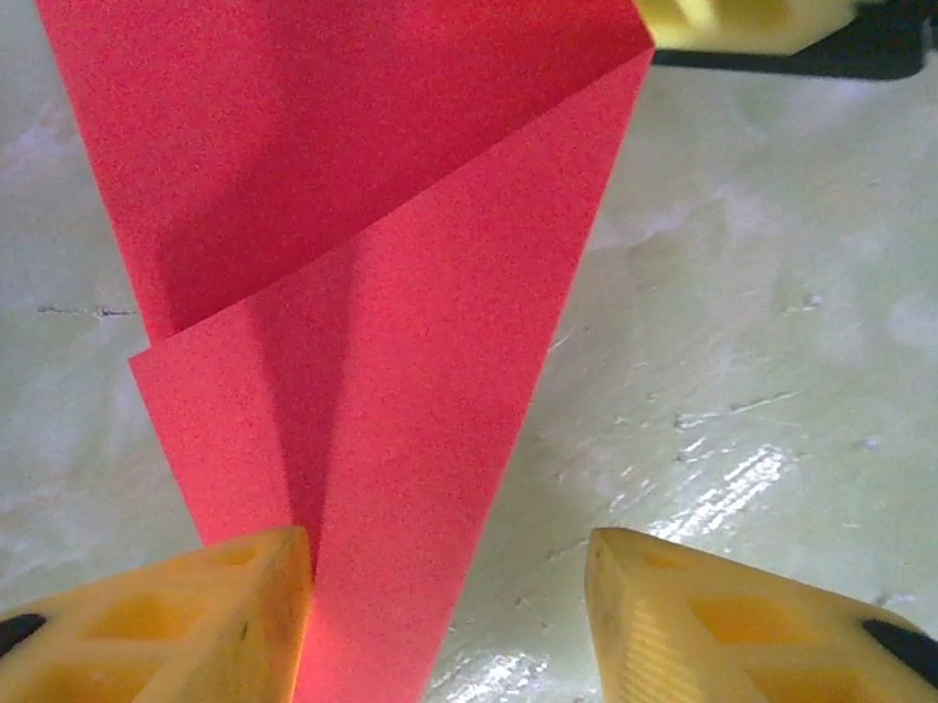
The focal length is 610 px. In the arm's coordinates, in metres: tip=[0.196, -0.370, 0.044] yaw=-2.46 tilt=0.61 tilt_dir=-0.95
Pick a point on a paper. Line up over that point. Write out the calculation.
Paper: pixel (396, 315)
Where the gripper would land: (443, 495)
Offset right in the image: about -0.009 m
Offset up in the image: about 0.035 m
Image right, in the arm's axes = (cos(yaw), sin(yaw)) = (cos(-2.46), sin(-2.46)) = (-0.777, -0.630)
Image up, in the arm's axes = (-sin(yaw), cos(yaw)) = (0.630, -0.777)
Move = offset right * image right + offset up * image up = -0.009 * (-0.777, -0.630) + 0.035 * (0.630, -0.777) = (0.029, -0.022) m
Target = tip + move = (0.196, -0.370) + (0.029, -0.022) = (0.225, -0.392) m
Distance to move = sqrt(0.029^2 + (-0.022)^2) = 0.036 m
Lined up before the move (within 0.02 m)? 0.036 >= 0.02, so no
